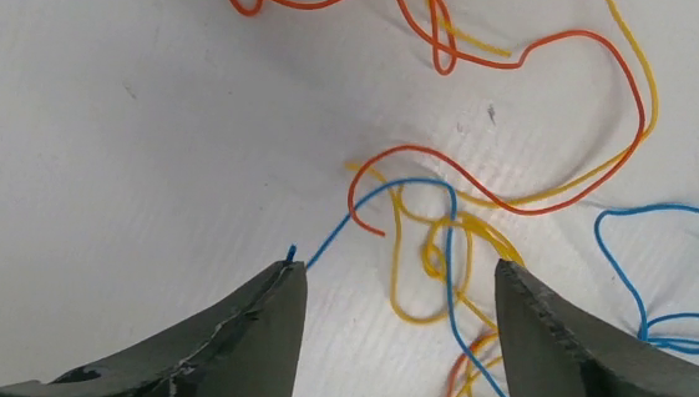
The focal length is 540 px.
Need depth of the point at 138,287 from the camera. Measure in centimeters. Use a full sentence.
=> From the lens, the point at 138,287 is about 21.6 cm away.
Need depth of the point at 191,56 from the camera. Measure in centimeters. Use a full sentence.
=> From the lens, the point at 191,56 is about 19.6 cm away.
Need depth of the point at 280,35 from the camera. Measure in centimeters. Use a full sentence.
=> From the lens, the point at 280,35 is about 19.5 cm away.
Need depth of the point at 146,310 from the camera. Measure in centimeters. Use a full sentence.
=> From the lens, the point at 146,310 is about 21.8 cm away.
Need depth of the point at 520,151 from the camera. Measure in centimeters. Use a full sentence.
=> From the lens, the point at 520,151 is about 20.7 cm away.
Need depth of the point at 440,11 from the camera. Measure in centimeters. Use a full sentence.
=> From the lens, the point at 440,11 is about 19.4 cm away.
